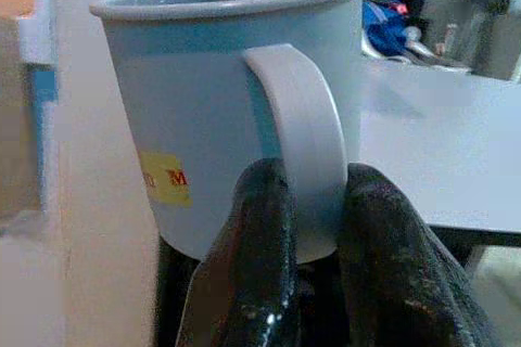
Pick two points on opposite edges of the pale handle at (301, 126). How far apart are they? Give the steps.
Actual span: about 4.5 cm
Endpoints: (280, 45), (334, 247)
Span in pixels = sqrt((334 - 280)^2 + (247 - 45)^2) = 209 px
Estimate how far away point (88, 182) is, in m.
0.383
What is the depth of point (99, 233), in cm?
40.6
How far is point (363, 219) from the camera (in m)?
0.074
